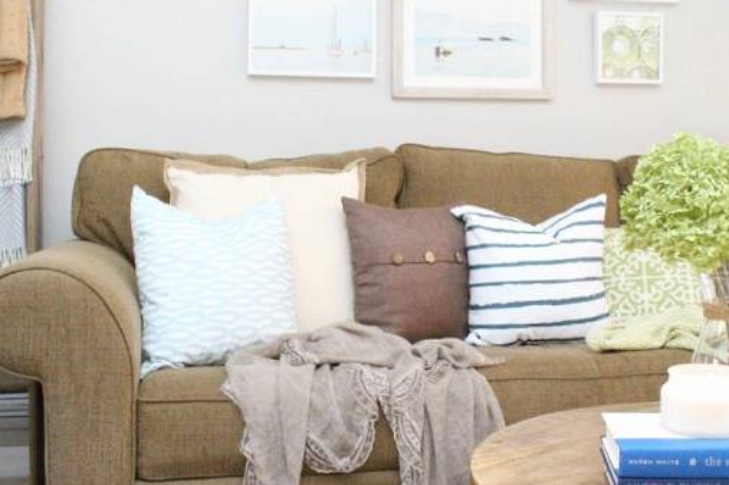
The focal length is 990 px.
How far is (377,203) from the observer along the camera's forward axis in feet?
8.75

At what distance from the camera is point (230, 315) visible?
214 cm

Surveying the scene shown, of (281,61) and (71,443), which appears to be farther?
(281,61)

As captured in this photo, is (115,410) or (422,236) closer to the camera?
(115,410)

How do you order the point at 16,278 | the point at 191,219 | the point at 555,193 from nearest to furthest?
1. the point at 16,278
2. the point at 191,219
3. the point at 555,193

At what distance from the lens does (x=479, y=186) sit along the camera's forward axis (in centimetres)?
268

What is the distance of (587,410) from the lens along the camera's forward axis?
1.54 meters

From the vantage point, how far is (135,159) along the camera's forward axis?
2.58 m

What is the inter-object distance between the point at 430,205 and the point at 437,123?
529 millimetres

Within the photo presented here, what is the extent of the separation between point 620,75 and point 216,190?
4.83 feet

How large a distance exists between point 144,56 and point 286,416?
1.49 metres

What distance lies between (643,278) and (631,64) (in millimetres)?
972

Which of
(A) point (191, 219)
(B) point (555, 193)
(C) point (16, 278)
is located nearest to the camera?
(C) point (16, 278)

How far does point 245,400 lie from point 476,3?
1.73 metres

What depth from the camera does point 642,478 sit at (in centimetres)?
101

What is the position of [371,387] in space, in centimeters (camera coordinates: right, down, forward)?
(1, 28, 192)

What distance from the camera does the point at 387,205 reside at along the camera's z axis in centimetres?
267

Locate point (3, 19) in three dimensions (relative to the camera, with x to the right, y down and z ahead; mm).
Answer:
(-992, -613, 2721)

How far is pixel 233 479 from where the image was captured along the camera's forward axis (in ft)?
6.24

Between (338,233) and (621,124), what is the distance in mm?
1230

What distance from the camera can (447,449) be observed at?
191 cm

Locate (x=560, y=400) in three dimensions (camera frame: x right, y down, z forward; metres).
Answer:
(0.40, 0.33, 2.04)

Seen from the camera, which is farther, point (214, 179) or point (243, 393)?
point (214, 179)
